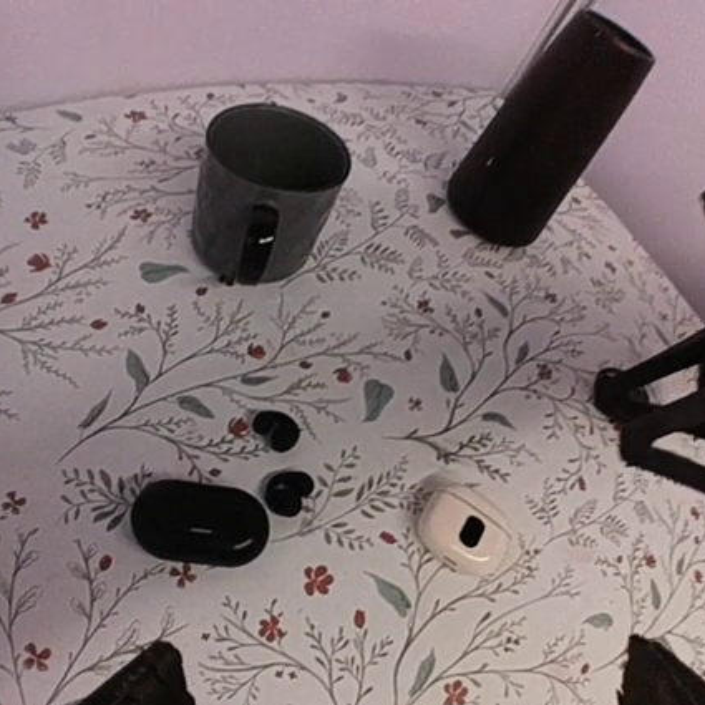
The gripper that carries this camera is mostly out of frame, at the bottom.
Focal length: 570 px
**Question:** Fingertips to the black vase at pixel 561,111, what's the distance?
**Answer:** ~41.1 cm

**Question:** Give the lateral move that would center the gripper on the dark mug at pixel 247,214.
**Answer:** left: 8.7 cm

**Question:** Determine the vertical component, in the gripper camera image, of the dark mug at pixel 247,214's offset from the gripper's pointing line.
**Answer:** up: 4.8 cm

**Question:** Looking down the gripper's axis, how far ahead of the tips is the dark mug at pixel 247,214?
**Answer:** ~24.5 cm

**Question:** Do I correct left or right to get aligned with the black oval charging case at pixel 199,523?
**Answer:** left

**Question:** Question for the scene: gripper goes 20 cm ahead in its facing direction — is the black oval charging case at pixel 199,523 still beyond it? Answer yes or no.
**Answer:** no

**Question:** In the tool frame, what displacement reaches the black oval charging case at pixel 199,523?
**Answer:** left: 9.4 cm, down: 7.2 cm, forward: 13.1 cm

